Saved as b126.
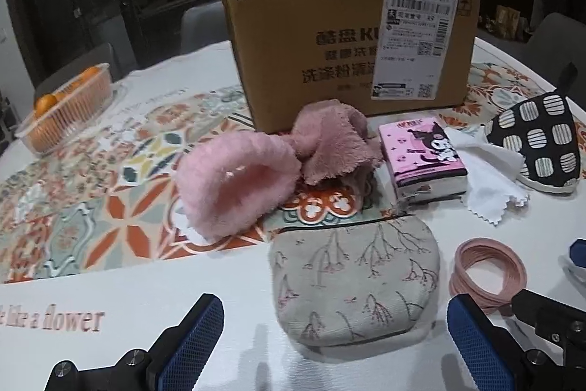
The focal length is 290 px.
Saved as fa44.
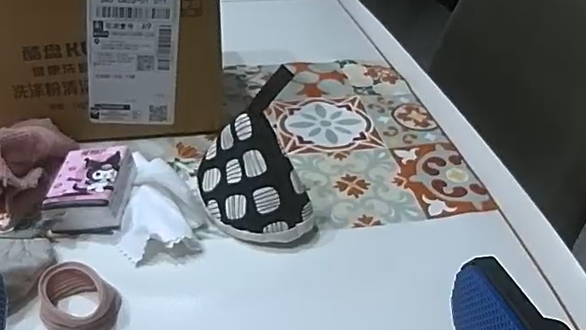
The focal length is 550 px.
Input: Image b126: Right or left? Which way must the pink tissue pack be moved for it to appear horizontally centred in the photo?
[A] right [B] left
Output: B
